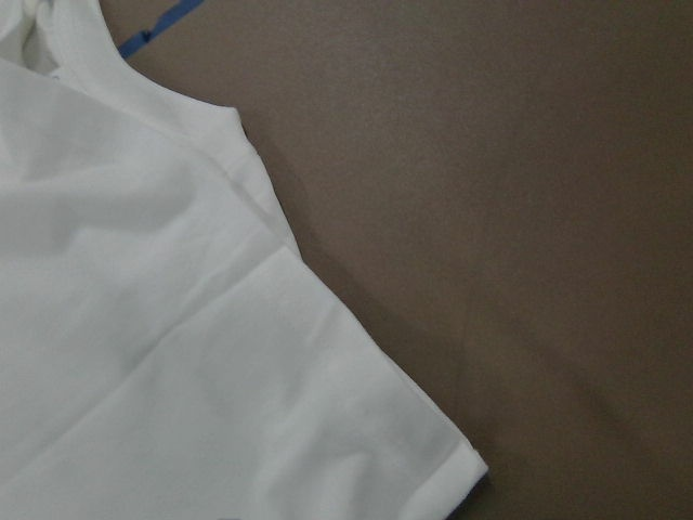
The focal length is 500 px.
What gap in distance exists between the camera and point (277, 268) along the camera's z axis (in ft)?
0.673

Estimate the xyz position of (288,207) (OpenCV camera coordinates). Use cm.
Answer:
(-2.6, -2.2, 21.8)

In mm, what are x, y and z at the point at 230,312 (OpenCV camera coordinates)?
(-48, 22, 203)

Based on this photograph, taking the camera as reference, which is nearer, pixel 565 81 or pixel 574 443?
pixel 574 443

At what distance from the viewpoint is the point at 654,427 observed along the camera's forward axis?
6.57 inches

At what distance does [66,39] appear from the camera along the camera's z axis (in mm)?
270

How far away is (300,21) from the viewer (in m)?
0.244

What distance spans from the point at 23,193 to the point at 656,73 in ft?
0.942

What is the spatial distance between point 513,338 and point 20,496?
0.206m

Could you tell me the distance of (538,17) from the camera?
0.712 feet

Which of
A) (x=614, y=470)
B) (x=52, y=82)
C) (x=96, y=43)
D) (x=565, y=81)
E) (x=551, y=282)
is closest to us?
(x=614, y=470)

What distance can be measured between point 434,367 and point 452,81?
4.82 inches

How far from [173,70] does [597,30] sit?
197mm

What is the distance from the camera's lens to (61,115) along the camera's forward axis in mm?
239

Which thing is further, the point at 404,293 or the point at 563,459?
the point at 404,293

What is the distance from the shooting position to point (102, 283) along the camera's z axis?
219 mm

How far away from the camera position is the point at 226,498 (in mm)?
187

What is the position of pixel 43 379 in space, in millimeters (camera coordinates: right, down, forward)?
(-131, 52, 214)

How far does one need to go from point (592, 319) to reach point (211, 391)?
0.146m

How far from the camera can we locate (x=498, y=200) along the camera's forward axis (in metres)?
0.199

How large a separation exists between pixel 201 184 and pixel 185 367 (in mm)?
79

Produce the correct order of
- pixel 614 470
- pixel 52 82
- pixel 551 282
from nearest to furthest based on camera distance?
pixel 614 470 → pixel 551 282 → pixel 52 82

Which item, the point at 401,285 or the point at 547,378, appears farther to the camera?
the point at 401,285
